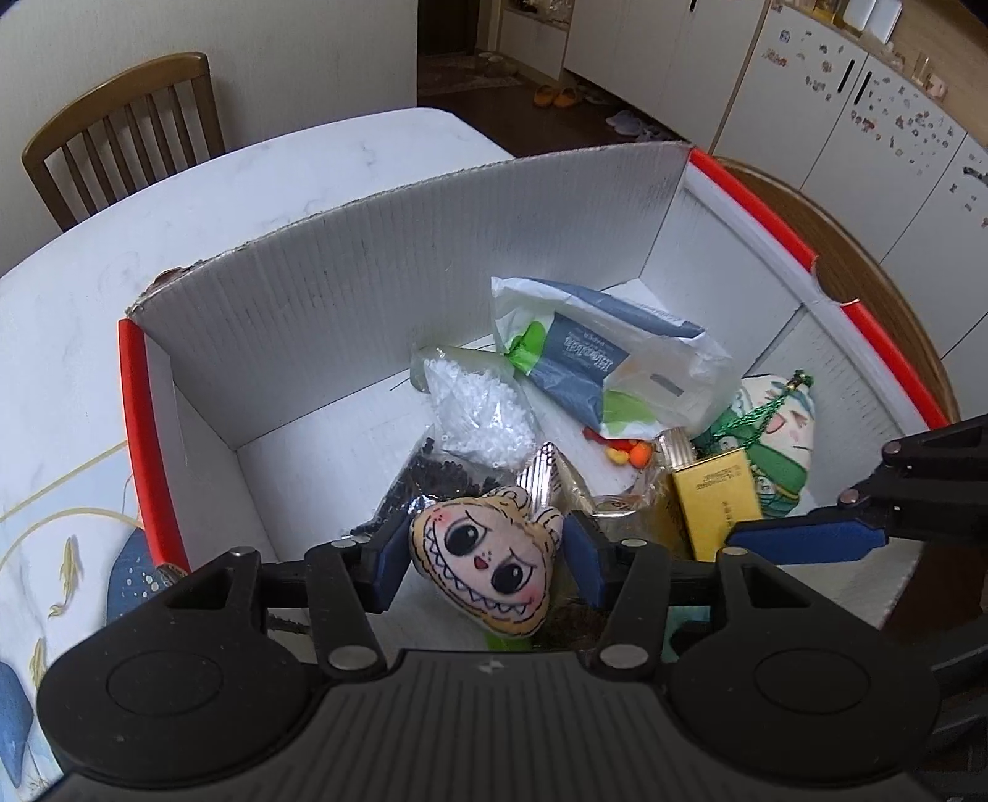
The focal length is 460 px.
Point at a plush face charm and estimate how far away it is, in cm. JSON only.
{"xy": [488, 558], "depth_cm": 12.7}
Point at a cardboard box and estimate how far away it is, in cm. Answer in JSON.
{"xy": [272, 413], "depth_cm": 21.0}
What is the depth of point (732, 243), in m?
0.213
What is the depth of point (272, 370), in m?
0.188
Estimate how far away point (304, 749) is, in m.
0.040
